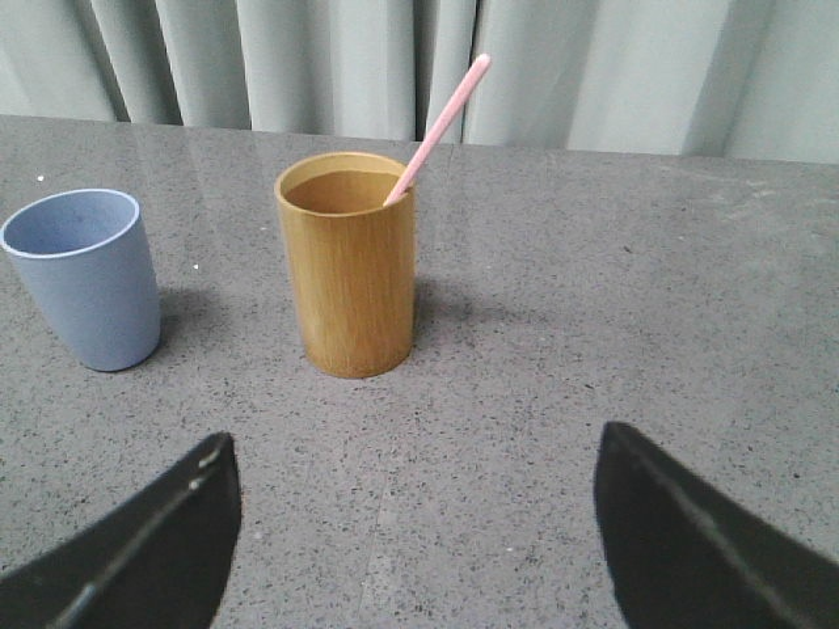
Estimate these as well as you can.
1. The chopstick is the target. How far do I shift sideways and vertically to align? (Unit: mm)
right: 8, up: 38
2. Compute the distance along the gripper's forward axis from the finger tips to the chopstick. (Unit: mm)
250
